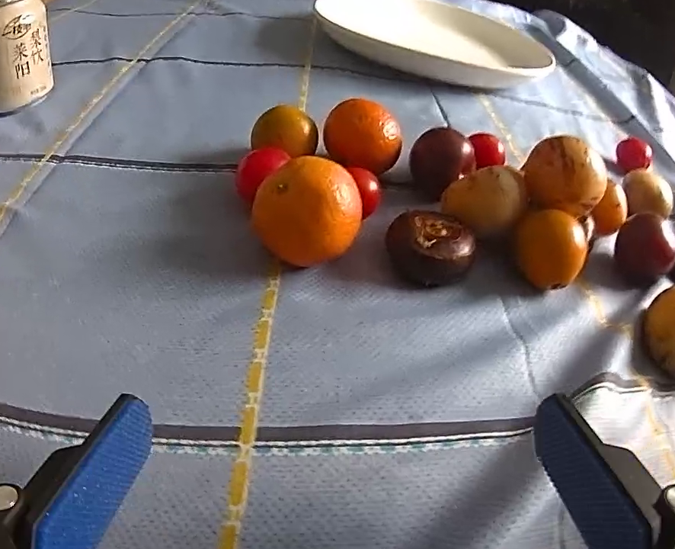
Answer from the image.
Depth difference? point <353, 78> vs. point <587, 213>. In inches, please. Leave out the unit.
6.1
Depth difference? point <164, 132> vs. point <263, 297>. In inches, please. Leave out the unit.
3.5
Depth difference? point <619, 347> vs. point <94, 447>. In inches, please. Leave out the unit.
3.3
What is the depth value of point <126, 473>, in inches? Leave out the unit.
3.6
